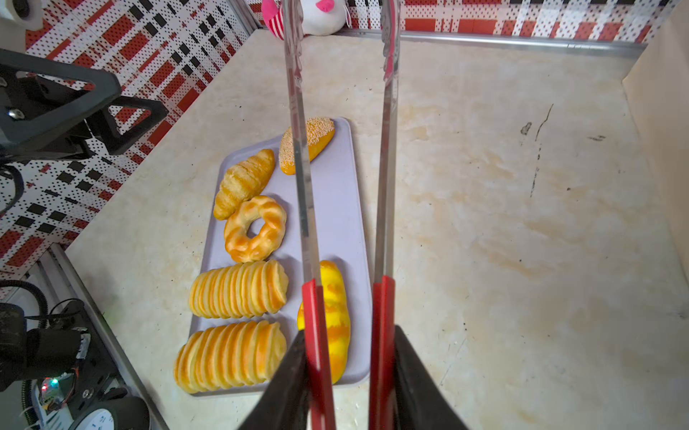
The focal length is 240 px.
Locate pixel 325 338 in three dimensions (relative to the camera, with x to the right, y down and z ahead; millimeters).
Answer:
(-8, 38, 76)

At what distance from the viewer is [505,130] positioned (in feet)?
1.122

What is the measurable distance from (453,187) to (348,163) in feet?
0.532

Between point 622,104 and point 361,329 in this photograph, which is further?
point 622,104

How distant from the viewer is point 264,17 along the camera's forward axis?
1.810 ft

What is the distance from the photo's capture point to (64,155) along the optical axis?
0.757 feet

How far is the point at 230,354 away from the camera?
0.916ft

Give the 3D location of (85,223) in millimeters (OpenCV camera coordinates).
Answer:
(-646, 30, 588)

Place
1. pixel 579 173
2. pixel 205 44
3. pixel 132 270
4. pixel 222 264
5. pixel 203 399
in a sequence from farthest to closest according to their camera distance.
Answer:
pixel 205 44, pixel 132 270, pixel 222 264, pixel 203 399, pixel 579 173

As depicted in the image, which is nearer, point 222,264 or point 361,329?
point 361,329

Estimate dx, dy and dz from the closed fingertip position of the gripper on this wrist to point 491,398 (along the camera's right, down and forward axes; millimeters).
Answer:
(137, 119, 137)

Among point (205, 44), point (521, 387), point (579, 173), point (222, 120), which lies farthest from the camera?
point (205, 44)

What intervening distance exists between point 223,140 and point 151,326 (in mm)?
350

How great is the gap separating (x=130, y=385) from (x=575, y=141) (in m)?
0.685

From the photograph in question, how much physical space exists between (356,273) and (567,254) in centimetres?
23.5

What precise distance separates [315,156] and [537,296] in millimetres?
344

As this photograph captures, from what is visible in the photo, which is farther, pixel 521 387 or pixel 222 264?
pixel 222 264

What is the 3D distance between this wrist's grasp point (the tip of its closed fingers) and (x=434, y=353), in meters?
0.212

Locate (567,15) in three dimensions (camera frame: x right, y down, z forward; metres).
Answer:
(0.352, -0.295, 0.389)

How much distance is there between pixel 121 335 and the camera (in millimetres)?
391

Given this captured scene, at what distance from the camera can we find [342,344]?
0.861ft

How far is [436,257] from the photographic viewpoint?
0.299m

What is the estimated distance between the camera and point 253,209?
385 millimetres

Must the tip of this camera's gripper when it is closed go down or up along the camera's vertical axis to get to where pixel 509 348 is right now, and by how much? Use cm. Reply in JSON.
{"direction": "down", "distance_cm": 8.0}

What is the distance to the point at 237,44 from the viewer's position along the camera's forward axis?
74.0cm

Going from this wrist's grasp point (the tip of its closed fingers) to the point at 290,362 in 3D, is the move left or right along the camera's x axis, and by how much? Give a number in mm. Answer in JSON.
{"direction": "left", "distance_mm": 17}

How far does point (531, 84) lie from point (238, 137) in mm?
532
